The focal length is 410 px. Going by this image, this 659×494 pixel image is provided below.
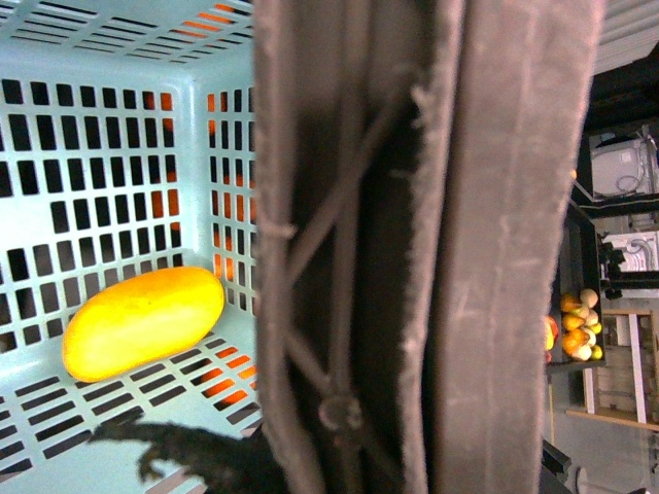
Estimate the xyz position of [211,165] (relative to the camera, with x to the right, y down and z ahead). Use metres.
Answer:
(-0.094, -0.070, 0.329)

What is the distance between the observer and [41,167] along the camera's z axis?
25.9 centimetres

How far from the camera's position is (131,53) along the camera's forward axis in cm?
25.7

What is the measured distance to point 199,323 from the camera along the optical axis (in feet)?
1.029

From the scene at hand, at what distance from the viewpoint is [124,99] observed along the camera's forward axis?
0.948 ft

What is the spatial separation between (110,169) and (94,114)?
37 millimetres

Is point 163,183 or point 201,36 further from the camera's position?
point 163,183

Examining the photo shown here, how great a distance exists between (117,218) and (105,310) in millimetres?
70

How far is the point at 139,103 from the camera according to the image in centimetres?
29.6

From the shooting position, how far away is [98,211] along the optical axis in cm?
29.4

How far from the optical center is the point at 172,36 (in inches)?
9.01

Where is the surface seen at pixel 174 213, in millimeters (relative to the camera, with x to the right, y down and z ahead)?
(-126, -32, 335)

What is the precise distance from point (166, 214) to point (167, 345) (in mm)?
104

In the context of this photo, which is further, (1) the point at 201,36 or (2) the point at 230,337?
(2) the point at 230,337

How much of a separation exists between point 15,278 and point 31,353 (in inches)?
2.14

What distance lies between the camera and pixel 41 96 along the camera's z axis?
10.05 inches

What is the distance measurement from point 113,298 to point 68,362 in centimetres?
4.9

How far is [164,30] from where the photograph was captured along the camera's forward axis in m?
0.217

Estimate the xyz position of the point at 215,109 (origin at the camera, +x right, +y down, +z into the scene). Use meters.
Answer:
(-0.085, -0.108, 0.307)

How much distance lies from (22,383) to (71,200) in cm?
13.0

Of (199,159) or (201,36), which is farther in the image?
(199,159)
